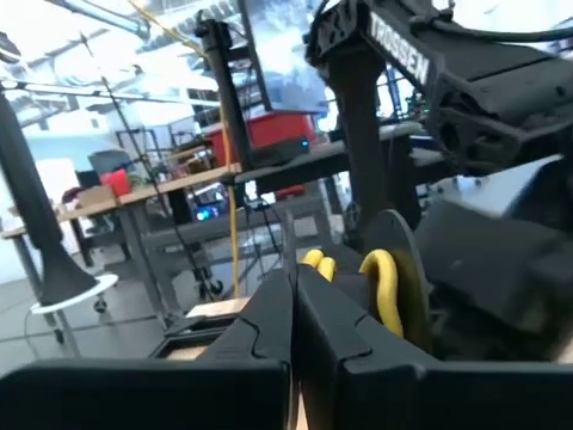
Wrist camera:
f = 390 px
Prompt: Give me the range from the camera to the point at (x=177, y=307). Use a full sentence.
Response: Along the camera's viewing axis, the point at (x=177, y=307) is 8.8 ft out.

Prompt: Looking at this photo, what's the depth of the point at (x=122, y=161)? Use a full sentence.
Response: The point at (x=122, y=161) lies at roughly 14.3 ft from the camera.

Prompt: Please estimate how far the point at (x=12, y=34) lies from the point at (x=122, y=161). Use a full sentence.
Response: The straight-line distance between the point at (x=12, y=34) and the point at (x=122, y=161) is 6.3 ft.

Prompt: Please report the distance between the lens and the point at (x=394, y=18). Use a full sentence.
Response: The distance between the camera and the point at (x=394, y=18) comes out to 1.0 ft.

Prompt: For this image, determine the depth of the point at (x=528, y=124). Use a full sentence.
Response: From the lens, the point at (x=528, y=124) is about 0.7 ft away.

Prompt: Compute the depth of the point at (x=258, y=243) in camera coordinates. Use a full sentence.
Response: Relative to the camera, the point at (x=258, y=243) sits at a depth of 8.2 ft.

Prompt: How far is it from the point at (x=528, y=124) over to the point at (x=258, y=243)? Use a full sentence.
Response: Measured in 3D, the distance from the point at (x=528, y=124) to the point at (x=258, y=243) is 7.6 ft.

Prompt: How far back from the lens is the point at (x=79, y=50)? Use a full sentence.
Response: From where the picture was taken, the point at (x=79, y=50) is about 16.0 ft away.

